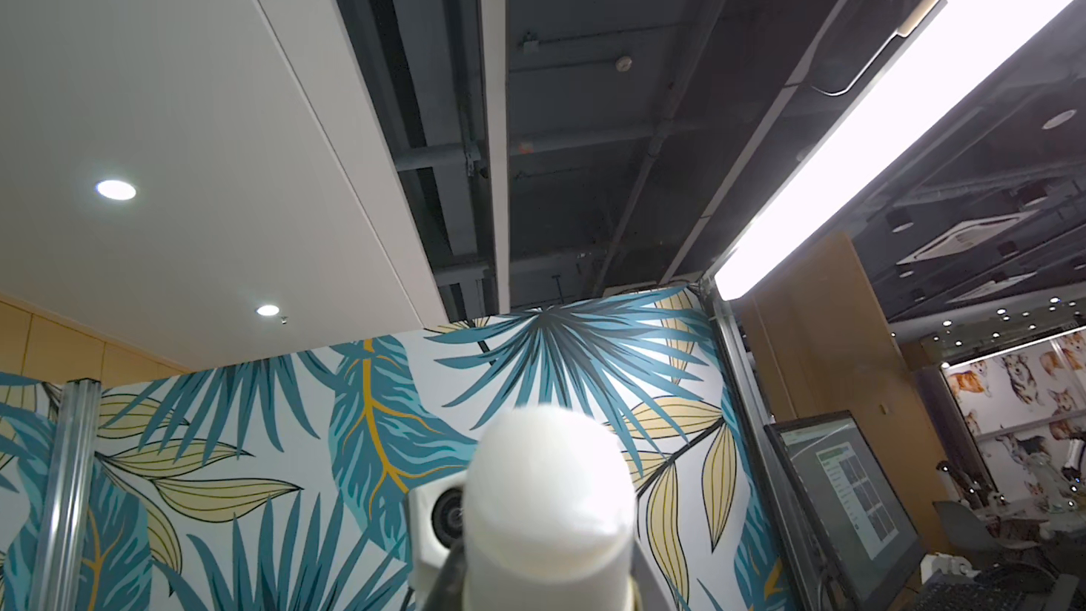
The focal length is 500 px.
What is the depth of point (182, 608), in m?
0.679
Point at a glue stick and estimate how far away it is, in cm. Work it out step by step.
Pixel: (548, 506)
Endpoints: (467, 563), (630, 564)
Span in the image = sqrt((630 - 467)**2 + (564 - 563)**2) = 163 px
Real span ~ 2.0 cm
Distance = focal length * real span / span in the image = 500 * 2.0 / 163 = 6.1 cm
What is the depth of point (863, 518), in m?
0.700
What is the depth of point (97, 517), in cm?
71.4
